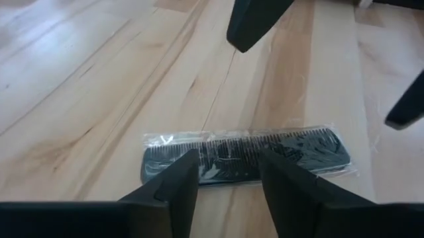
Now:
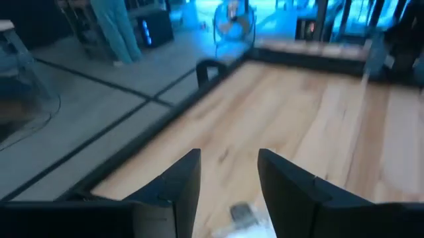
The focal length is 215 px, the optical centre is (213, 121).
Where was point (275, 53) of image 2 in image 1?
out of view
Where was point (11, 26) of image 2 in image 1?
out of view
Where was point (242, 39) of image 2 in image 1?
out of view
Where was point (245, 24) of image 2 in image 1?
out of view
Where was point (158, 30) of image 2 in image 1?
out of view
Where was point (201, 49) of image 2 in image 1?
out of view
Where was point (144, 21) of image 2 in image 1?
out of view
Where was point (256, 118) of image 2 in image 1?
[35, 74]
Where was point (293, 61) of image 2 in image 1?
out of view
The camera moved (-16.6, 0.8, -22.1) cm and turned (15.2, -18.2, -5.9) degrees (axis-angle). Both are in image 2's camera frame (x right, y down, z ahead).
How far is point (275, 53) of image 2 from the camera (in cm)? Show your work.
Same point in image 1: out of view, so can't triangulate
Depth ≈ 64.0 cm
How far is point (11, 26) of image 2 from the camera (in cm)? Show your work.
Same point in image 1: out of view, so can't triangulate
Depth ≈ 234.0 cm
